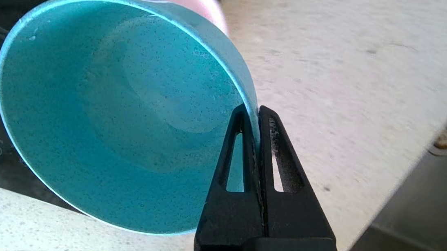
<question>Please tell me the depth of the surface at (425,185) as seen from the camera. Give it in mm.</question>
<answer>Roughly 581 millimetres</answer>
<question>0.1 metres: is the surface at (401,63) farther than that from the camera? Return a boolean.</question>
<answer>True</answer>
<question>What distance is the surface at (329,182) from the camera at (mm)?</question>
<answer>Roughly 312 millimetres</answer>
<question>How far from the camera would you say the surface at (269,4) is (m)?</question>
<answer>Roughly 0.238 metres</answer>
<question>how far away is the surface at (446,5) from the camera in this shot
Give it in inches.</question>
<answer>Roughly 10.0 inches</answer>
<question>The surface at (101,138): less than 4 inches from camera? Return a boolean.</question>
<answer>False</answer>
